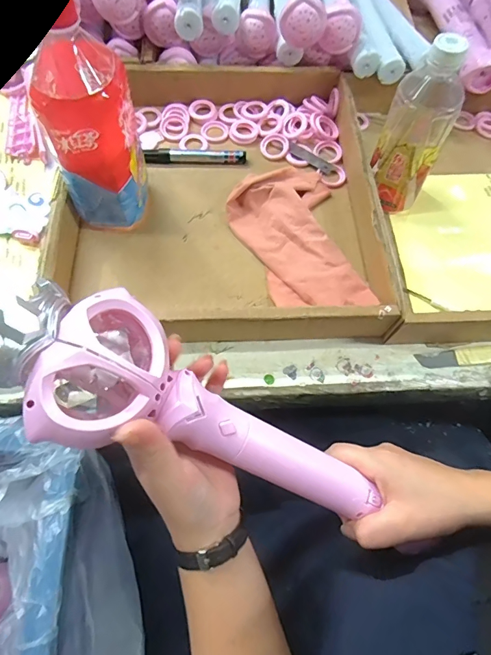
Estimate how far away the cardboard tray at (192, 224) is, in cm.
48.4
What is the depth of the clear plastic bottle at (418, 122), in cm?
44.2
